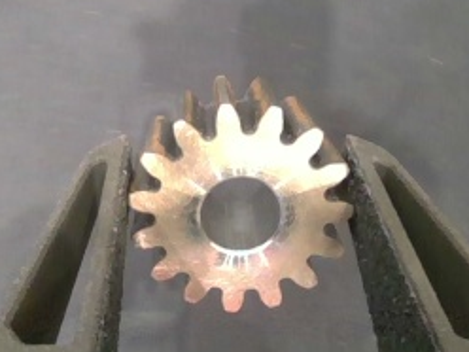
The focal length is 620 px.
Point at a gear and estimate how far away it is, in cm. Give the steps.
Position in the image: (243, 154)
Opposite edges: (220, 289), (269, 91)
Size in pixels = √((269 - 220)² + (289 - 91)²) = 204 px
True size ≈ 3.8 cm
Depth = focal length × true size / size in pixels = 620 × 3.8 / 204 = 11.5 cm
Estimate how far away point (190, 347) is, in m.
0.221
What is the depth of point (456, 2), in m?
0.180
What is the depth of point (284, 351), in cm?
21.7
